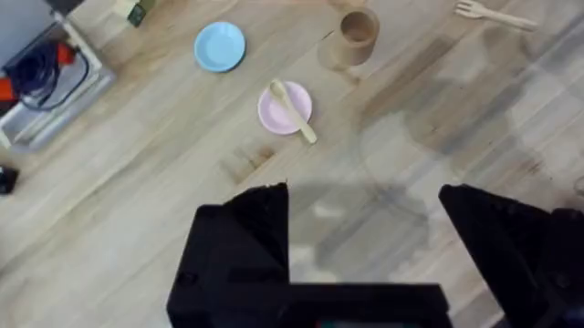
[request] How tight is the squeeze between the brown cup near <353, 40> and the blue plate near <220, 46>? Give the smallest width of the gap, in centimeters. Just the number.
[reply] 12.9
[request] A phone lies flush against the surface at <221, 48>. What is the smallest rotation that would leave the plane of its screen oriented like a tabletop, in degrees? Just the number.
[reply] 2
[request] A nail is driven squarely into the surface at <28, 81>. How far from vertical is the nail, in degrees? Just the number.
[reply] 3
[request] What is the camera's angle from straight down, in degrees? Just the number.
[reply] 9
